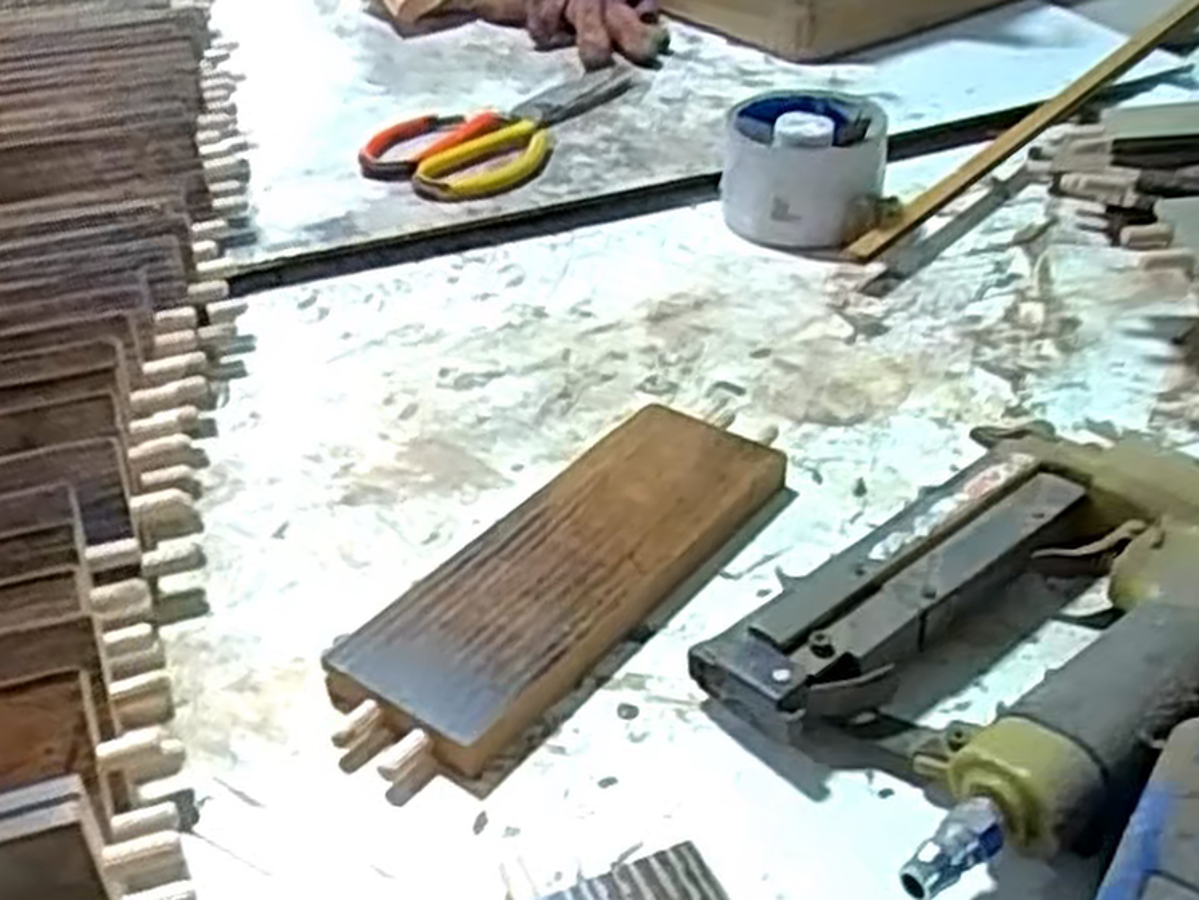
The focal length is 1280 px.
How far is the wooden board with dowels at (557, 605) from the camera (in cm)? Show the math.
Edge pixels: (343, 769), (766, 446)
Actual span across the view: about 18.8 cm
Span in pixels = sqrt((766 - 343)^2 + (769 - 446)^2) = 532 px
Distance from the camera = focal length * actual span / span in pixels = 1280 * 18.8 / 532 = 45.2 cm
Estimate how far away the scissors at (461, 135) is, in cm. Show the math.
Edge pixels: (357, 156), (641, 82)
Actual span across the view: about 17.6 cm
Span in pixels = sqrt((641 - 357)^2 + (156 - 82)^2) = 293 px
Distance from the camera = focal length * actual span / span in pixels = 1280 * 17.6 / 293 = 76.9 cm
